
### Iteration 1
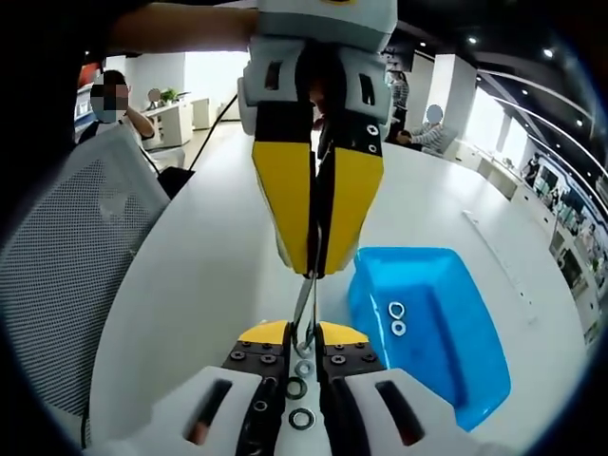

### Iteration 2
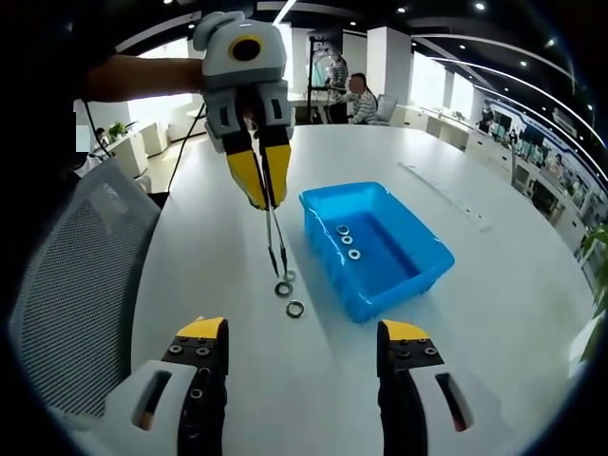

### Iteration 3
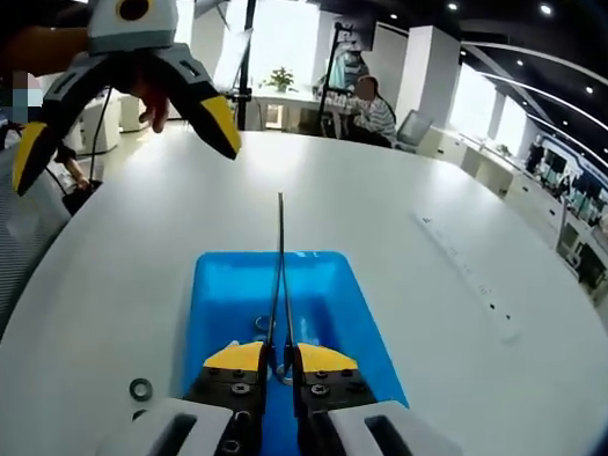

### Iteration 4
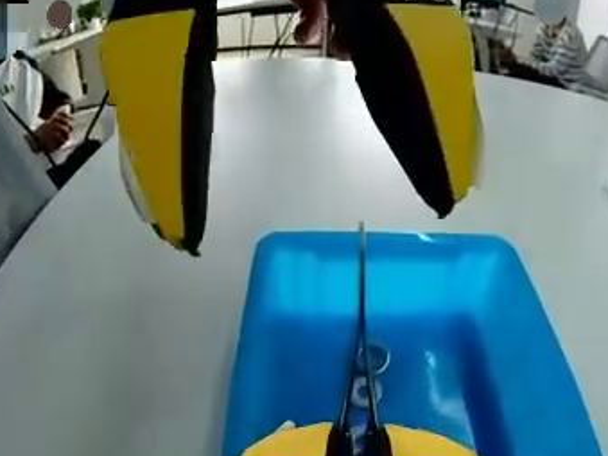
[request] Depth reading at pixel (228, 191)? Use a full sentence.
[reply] Pixel (228, 191) lies at roughly 30.5 cm from the camera.
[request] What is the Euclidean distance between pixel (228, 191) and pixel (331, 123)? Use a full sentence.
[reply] A string stretched from pixel (228, 191) to pixel (331, 123) would measure 16.9 cm.
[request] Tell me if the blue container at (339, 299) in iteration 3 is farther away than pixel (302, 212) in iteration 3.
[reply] No.
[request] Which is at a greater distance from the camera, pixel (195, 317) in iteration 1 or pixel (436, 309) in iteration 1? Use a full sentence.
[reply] From the camera's viewpoint, the farther of pixel (195, 317) in iteration 1 and pixel (436, 309) in iteration 1 is pixel (436, 309) in iteration 1.
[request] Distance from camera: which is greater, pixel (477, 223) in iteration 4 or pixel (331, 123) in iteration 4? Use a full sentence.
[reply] From the camera's viewpoint, the farther of pixel (477, 223) in iteration 4 and pixel (331, 123) in iteration 4 is pixel (331, 123) in iteration 4.
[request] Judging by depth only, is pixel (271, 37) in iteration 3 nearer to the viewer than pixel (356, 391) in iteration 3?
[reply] No.
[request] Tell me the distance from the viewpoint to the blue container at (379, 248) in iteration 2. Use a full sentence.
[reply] Looking through the camera, the blue container at (379, 248) in iteration 2 is about 24.7 cm away.
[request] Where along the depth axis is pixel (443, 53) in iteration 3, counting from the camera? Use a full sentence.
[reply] Pixel (443, 53) in iteration 3 is at a depth of 283.1 cm.
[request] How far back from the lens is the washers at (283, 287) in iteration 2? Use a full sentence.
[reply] The image puts the washers at (283, 287) in iteration 2 at a depth of 20.7 cm.
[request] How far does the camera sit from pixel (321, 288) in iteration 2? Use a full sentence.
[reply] In camera coordinates, pixel (321, 288) in iteration 2 has a depth of 20.7 cm.
